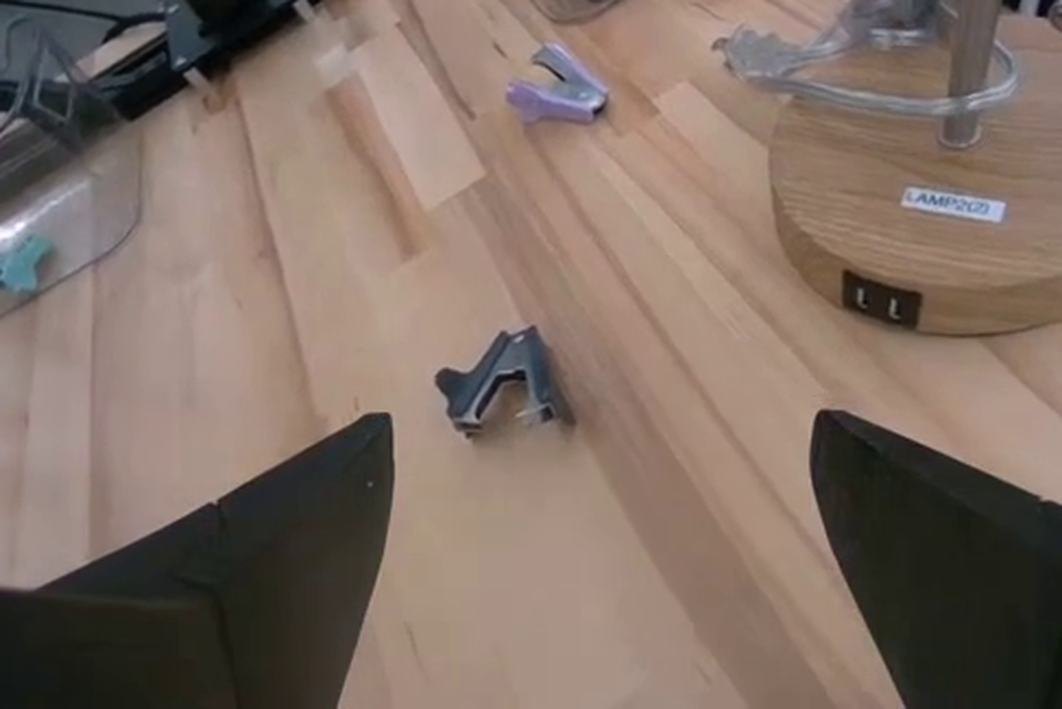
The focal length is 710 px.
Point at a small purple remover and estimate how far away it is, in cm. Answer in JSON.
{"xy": [570, 101], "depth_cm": 39.2}
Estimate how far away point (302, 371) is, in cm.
37.2
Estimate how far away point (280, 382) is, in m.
0.37
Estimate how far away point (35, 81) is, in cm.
45.8
